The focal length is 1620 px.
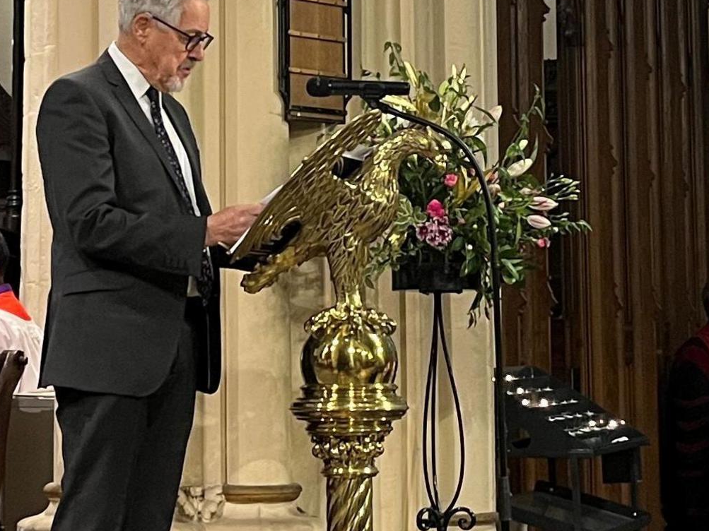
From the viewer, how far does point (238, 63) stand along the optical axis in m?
5.00

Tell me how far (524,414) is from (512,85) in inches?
75.4

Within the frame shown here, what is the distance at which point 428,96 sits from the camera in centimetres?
477

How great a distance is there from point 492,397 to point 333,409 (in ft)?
5.11

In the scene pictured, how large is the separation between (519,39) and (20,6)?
3573 mm

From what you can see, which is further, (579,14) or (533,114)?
(579,14)

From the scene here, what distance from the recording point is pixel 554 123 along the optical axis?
8.05m

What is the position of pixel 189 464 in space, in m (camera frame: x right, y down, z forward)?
(-0.50, 0.60, 4.89)

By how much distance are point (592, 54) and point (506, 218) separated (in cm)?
360

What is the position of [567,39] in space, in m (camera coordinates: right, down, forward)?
(1.06, -1.12, 8.03)

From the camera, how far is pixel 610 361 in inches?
320

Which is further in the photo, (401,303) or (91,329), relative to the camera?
(401,303)

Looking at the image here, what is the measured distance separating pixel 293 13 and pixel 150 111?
1.47 meters

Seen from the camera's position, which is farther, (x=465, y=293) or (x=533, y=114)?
(x=533, y=114)

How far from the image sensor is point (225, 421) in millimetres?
4928

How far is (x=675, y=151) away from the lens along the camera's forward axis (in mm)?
9938

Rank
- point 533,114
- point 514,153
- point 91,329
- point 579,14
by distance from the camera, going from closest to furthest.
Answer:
point 91,329
point 514,153
point 533,114
point 579,14

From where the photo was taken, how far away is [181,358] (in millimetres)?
3601

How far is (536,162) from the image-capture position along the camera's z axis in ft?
22.9

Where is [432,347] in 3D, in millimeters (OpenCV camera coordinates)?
(244, 258, 5080)

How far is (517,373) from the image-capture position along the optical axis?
551cm

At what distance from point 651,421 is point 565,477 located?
0.83 metres

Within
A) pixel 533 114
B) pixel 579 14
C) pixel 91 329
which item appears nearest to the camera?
pixel 91 329
